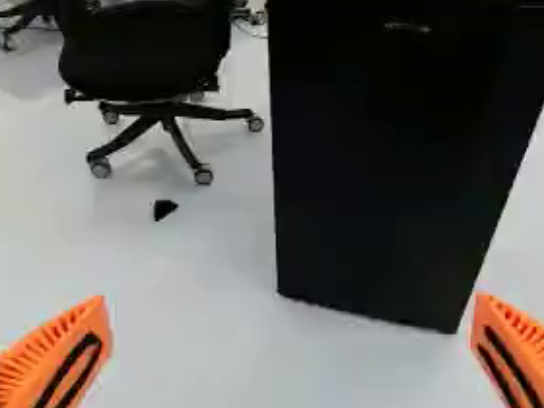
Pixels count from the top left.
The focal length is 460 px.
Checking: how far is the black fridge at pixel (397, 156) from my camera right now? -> 83.7 cm from the camera.
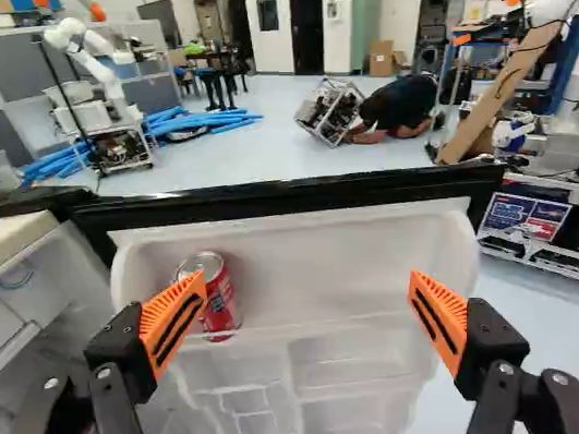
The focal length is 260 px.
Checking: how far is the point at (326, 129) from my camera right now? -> 250.8 cm from the camera.
